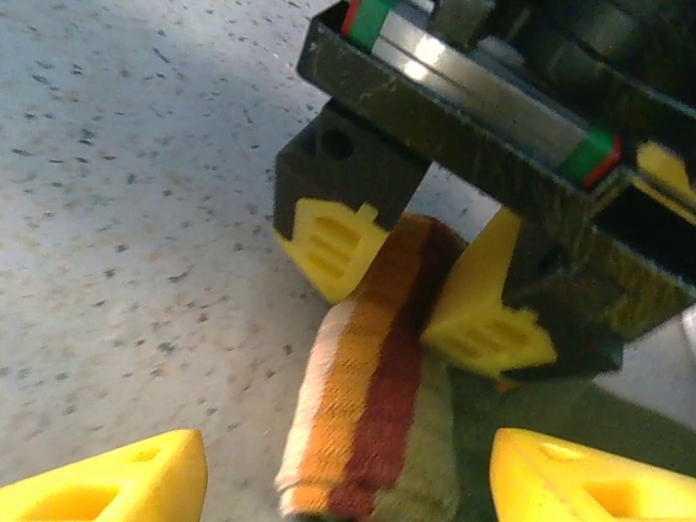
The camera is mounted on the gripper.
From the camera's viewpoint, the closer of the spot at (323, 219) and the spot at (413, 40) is the spot at (413, 40).
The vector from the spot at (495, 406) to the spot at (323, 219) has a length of 9.5 cm.
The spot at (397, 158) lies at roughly 8.0 cm from the camera.
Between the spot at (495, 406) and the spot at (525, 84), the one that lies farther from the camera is the spot at (495, 406).
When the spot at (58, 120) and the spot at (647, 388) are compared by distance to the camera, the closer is the spot at (58, 120).
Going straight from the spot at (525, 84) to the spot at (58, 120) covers 13.4 cm.
